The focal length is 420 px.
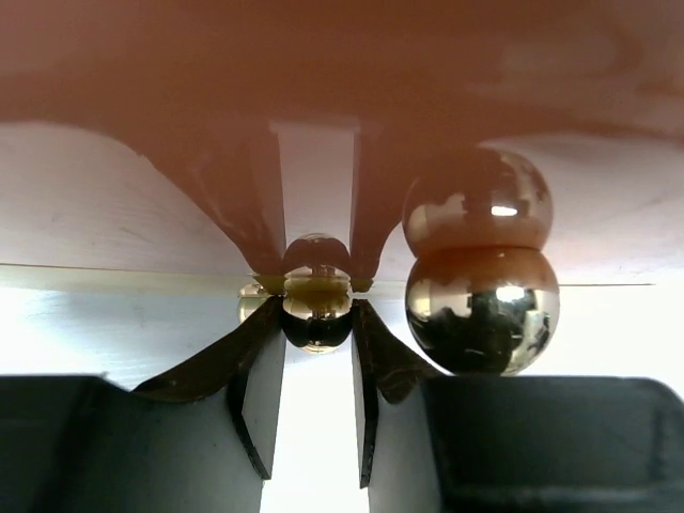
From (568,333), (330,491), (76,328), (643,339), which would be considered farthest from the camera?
(643,339)

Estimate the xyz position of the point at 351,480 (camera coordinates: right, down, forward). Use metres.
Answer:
(0.011, 0.144, 0.273)

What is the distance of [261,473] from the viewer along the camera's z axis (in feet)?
0.343

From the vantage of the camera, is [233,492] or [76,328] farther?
[76,328]

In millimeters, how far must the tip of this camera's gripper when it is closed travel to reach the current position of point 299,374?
131

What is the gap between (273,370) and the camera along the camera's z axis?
0.120 m

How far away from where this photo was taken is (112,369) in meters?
0.229

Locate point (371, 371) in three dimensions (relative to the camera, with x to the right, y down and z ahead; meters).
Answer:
(0.007, 0.022, 0.084)

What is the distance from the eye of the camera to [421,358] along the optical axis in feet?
0.298

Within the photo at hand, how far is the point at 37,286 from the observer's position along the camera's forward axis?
8.63 inches

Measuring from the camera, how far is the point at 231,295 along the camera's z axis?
0.837 ft

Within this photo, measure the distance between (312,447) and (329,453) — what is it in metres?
0.013

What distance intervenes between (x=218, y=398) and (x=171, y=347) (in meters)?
0.192

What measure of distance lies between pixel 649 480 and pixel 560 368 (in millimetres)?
369

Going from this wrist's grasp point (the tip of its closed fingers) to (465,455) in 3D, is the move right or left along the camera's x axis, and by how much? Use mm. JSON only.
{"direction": "right", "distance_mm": 16}

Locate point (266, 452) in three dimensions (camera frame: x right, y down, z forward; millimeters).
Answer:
(-18, 52, 112)

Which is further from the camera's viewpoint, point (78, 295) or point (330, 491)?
point (330, 491)

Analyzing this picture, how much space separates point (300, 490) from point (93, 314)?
16.2cm

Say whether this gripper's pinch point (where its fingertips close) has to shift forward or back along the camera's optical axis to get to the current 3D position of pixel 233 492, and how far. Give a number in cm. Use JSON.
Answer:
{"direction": "back", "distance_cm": 7.1}

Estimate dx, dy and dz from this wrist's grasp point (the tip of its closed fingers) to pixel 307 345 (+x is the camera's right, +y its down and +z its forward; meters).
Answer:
(-0.003, 0.011, -0.013)

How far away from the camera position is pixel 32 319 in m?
0.218

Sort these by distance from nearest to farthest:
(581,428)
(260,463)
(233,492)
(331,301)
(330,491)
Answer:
(581,428) → (233,492) → (260,463) → (331,301) → (330,491)

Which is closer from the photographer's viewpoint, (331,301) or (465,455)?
(465,455)

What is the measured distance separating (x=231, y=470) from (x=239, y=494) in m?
0.011

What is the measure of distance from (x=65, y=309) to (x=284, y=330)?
0.157 meters

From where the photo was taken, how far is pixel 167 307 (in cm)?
24.3

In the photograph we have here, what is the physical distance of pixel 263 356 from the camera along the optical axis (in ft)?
0.340
